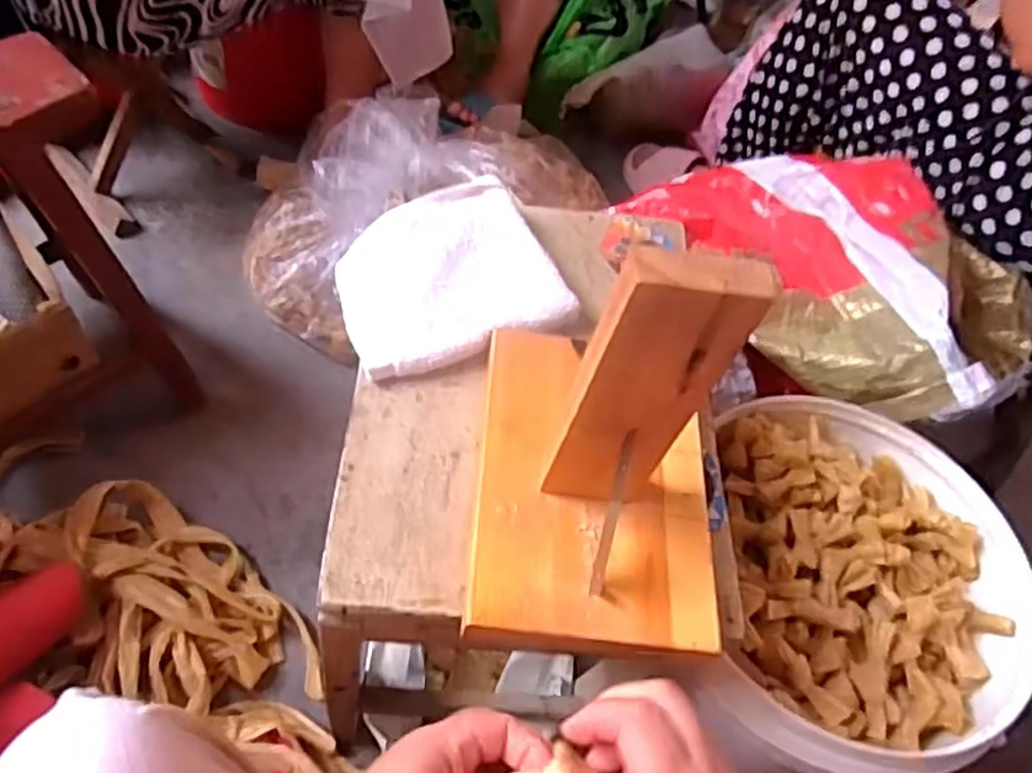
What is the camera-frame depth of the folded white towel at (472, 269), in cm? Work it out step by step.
Opposite edges: (343, 323), (549, 255)
Actual size across the line of sight: about 16.1 cm
Size in the image = sqrt((549 - 343)^2 + (323 - 255)^2) = 217 px
Focal length: about 770 px
Distance from the camera = focal length * actual size / size in the image = 770 * 16.1 / 217 = 57.1 cm
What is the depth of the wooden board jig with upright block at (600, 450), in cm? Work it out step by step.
Opposite edges: (641, 245), (600, 653)
Actual size across the line of sight: about 21.0 cm
Size in the image = sqrt((641 - 600)^2 + (653 - 245)^2) = 410 px
Distance from the camera = focal length * actual size / size in the image = 770 * 21.0 / 410 = 39.4 cm
